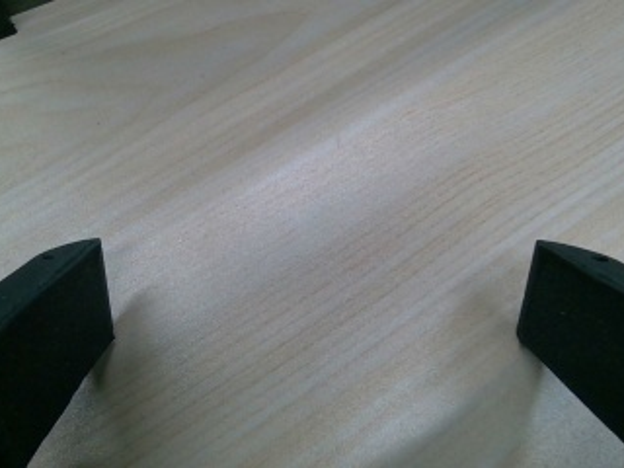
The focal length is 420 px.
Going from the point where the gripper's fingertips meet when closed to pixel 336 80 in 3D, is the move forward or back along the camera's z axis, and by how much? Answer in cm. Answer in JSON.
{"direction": "forward", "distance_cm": 4.9}

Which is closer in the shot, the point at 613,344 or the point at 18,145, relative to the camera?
the point at 613,344

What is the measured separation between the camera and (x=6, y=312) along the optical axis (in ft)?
0.195

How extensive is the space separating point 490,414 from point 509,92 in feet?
0.393

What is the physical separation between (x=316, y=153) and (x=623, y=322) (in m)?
0.098

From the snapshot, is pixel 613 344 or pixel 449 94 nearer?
pixel 613 344

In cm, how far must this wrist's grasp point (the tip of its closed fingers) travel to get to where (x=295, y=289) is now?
1.6

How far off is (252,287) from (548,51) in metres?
0.155

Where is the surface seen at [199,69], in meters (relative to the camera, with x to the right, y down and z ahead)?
(-0.044, -0.064, 0.161)

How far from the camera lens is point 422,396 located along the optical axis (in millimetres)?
116

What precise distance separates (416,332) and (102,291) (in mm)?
83

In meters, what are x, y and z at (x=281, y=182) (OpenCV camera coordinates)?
(-0.010, -0.017, 0.141)

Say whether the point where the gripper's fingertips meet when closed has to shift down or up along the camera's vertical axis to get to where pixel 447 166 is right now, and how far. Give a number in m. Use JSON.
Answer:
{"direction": "up", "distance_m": 0.031}

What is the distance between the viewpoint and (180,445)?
10.4 cm

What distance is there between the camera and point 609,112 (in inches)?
6.68

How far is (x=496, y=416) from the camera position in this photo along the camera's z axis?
0.374ft

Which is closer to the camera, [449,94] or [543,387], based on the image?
[543,387]

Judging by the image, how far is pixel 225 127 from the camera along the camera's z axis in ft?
0.490

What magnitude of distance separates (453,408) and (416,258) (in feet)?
0.140

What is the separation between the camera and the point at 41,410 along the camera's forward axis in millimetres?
66

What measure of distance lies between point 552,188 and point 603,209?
17 mm

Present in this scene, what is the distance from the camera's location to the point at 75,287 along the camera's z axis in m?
0.076

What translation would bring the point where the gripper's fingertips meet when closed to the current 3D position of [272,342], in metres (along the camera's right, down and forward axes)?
(-0.011, 0.023, 0.003)

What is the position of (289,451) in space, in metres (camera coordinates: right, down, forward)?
(-0.006, 0.055, 0.107)

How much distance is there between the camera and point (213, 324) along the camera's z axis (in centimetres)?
11.8
